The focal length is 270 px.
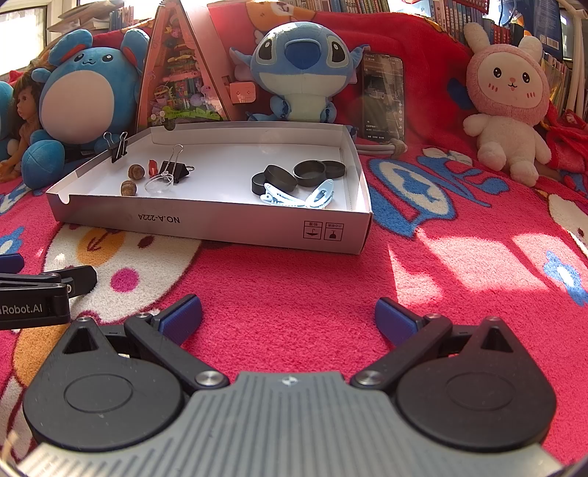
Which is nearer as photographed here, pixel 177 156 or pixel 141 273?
pixel 141 273

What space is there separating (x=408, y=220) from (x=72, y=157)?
1.687ft

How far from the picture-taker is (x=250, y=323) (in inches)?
5.68

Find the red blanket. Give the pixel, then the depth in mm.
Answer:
(294, 287), 166 mm

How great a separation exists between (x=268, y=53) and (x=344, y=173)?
200 millimetres

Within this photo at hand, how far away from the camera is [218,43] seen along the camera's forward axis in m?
0.357

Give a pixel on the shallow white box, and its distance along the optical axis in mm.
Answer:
[220,224], 185 mm

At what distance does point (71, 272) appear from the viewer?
13.0 centimetres

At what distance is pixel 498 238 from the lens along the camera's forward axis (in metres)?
0.206

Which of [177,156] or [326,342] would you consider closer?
[326,342]

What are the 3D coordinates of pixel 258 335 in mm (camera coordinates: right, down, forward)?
(-17, 54, 138)

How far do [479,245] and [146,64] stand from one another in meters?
0.475

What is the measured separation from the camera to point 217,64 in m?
0.353

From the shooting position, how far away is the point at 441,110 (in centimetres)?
40.4

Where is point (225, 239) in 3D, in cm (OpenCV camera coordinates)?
(-4.7, 0.4, 19.3)

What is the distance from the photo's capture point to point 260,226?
183mm

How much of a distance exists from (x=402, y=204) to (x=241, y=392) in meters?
0.233

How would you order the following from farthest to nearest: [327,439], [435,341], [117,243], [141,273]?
[117,243], [141,273], [435,341], [327,439]

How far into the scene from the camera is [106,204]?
18.5 cm

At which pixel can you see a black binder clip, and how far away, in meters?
(176,170), 0.267 meters
